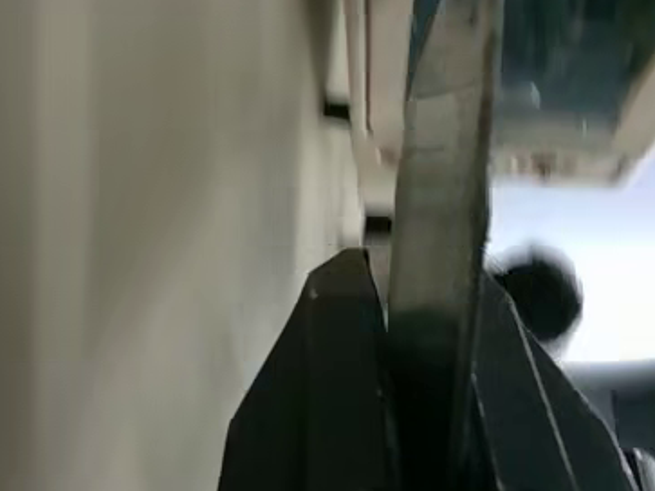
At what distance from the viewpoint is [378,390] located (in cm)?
6.3

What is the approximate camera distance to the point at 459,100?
2.59 inches

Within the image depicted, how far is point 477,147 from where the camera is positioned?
0.207 ft

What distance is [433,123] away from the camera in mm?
68

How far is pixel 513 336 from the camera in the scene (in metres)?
0.069

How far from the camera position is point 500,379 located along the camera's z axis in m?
0.064

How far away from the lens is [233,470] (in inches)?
2.47
